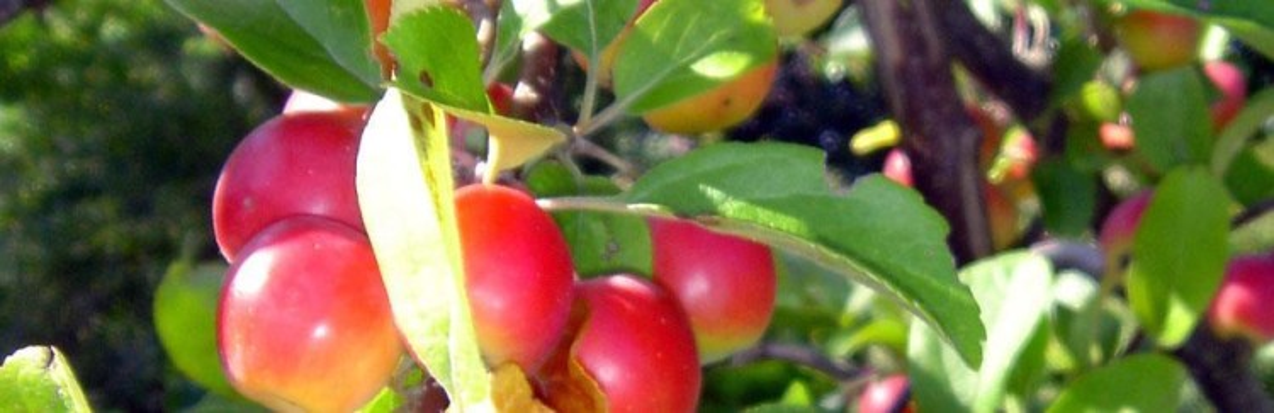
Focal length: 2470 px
range the sunlit leaf at pixel x=1179, y=254 to the green leaf at pixel x=824, y=225 ... 21 cm.
the green leaf at pixel x=824, y=225 camera distance ... 40 cm.
depth to the sunlit leaf at pixel x=1179, y=254 ... 59 cm.
longest extent of the unripe fruit at pixel x=513, y=274 ... 3 cm.
